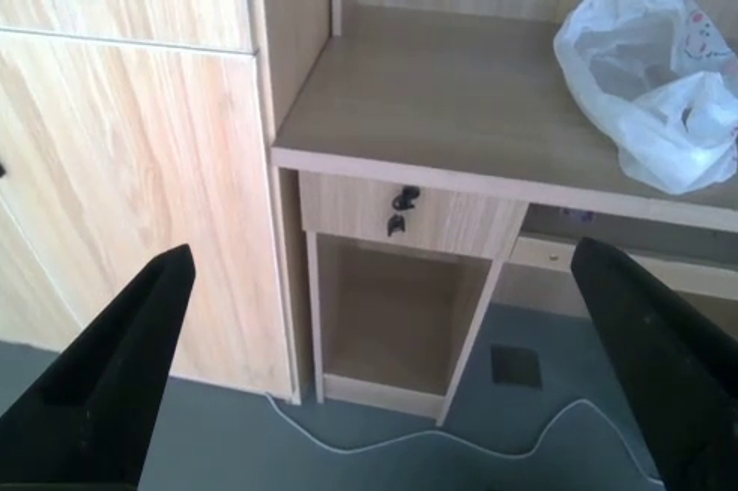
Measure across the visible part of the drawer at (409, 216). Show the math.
Actual span ≈ 26.9 cm
Endpoints: (301, 201), (503, 229)
Span in pixels = sqrt((503 - 301)^2 + (229 - 201)^2) = 204 px
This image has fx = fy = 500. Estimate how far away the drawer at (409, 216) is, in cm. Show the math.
Distance = focal length * actual span / span in pixels = 500 * 26.9 / 204 = 65.9 cm
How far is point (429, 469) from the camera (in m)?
1.029
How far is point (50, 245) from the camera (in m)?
0.825
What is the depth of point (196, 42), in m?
0.523
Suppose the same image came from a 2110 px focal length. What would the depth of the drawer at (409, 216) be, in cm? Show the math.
Distance = focal length * actual span / span in pixels = 2110 * 26.9 / 204 = 278.2 cm
